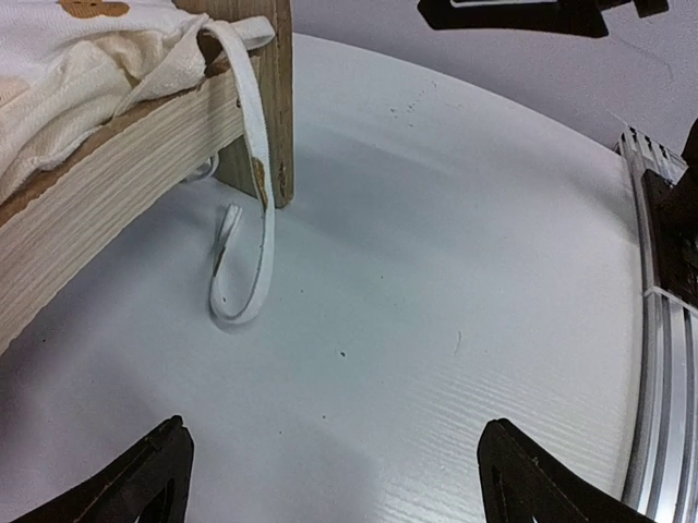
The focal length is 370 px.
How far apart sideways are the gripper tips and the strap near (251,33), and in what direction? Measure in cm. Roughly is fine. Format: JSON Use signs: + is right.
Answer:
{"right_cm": -4}
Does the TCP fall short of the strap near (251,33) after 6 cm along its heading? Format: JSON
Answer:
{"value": true}
